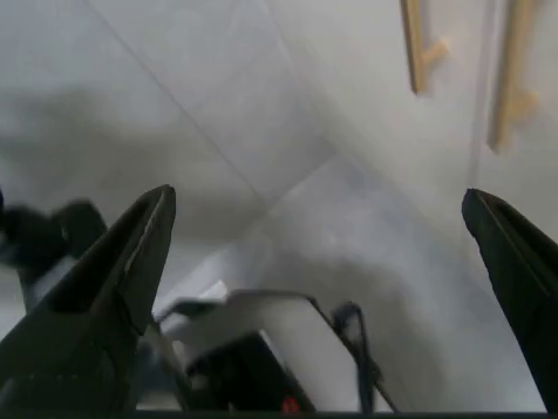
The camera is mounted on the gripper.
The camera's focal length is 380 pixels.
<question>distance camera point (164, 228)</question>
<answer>Maybe 0.12 meters.</answer>
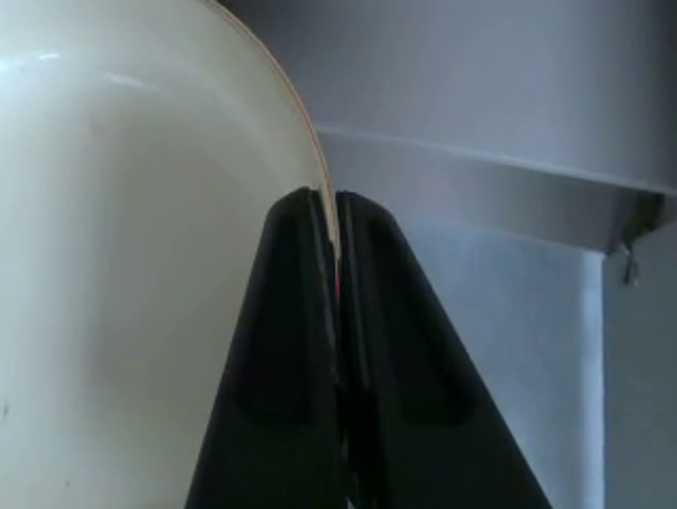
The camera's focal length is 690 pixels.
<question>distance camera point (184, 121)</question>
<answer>Maybe 0.16 meters.</answer>
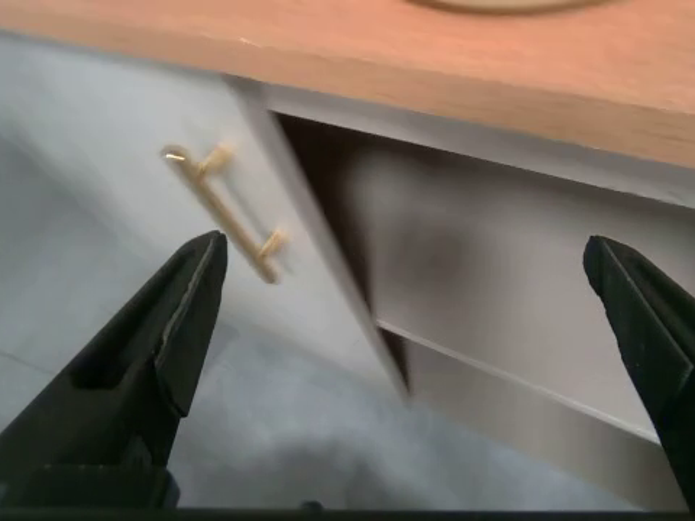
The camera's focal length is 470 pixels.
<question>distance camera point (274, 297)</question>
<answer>Maybe 0.54 meters.</answer>
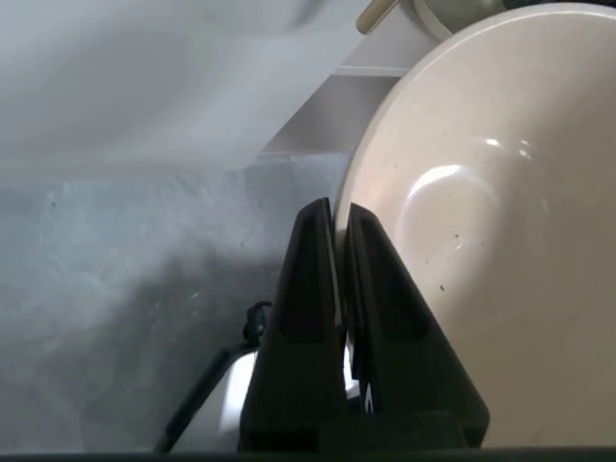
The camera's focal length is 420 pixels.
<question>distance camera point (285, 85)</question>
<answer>Maybe 0.37 meters.</answer>
